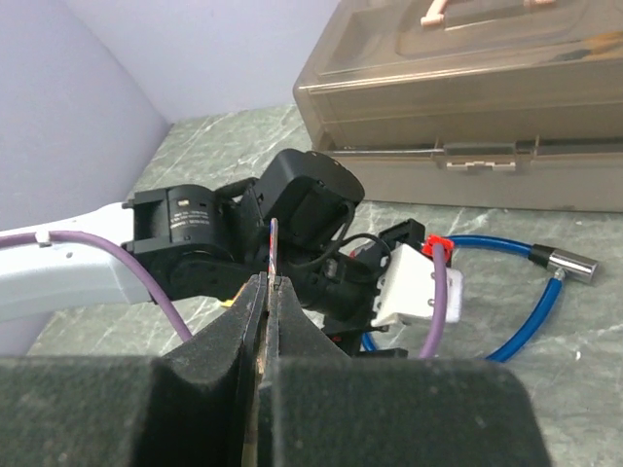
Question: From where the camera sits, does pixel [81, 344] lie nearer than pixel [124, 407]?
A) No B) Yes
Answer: A)

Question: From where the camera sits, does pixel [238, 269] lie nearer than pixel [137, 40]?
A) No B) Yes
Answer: B)

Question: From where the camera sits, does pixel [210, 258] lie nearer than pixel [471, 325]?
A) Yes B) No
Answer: A)

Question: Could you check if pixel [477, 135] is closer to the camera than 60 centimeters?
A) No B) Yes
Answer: B)

